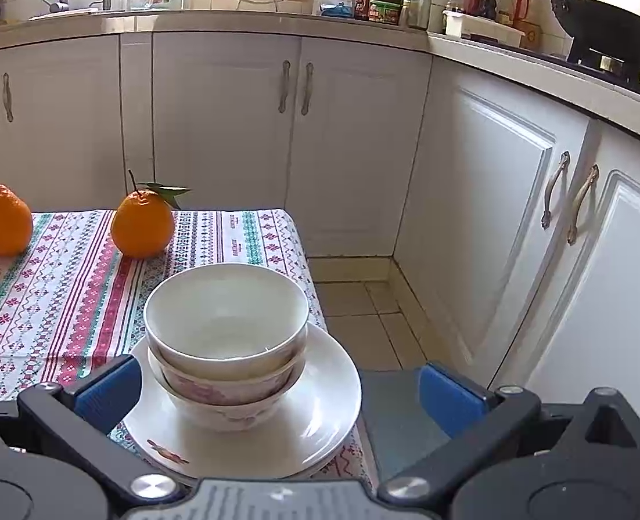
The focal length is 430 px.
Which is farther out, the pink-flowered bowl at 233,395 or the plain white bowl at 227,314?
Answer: the plain white bowl
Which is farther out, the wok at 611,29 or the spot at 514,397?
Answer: the wok at 611,29
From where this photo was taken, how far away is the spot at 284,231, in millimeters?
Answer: roughly 609 millimeters
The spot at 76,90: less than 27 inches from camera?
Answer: no
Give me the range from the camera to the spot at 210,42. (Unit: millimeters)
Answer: roughly 977 millimeters
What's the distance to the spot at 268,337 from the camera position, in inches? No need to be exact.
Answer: roughly 12 inches
